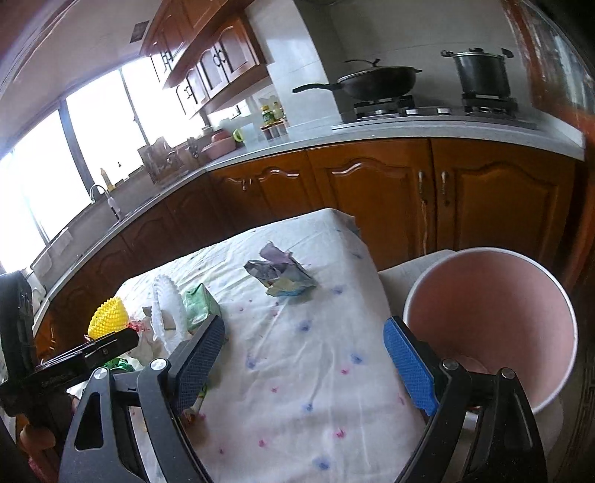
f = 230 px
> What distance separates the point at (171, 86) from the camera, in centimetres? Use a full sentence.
The distance between the lens and the point at (171, 86) is 135.7 cm.
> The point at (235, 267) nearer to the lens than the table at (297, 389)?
No.
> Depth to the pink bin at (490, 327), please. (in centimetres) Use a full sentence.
The pink bin at (490, 327) sits 23.7 cm from the camera.
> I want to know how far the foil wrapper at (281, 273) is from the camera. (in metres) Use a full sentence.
The distance from the camera to the foil wrapper at (281, 273) is 0.275 m.
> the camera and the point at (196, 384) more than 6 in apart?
No.
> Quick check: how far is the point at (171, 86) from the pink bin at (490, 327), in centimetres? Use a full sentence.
A straight line from the point at (171, 86) to the pink bin at (490, 327) would be 242.0 cm long.
